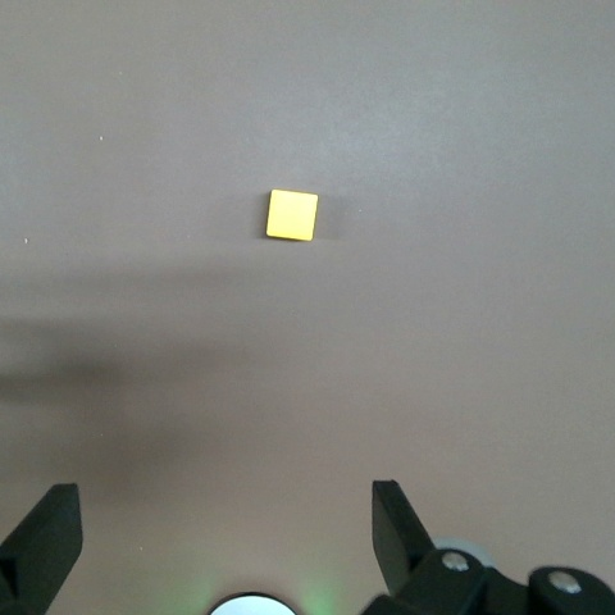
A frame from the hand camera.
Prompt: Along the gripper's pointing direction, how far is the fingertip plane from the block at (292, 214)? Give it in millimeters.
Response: 395 mm.

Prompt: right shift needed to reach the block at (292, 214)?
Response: Yes.

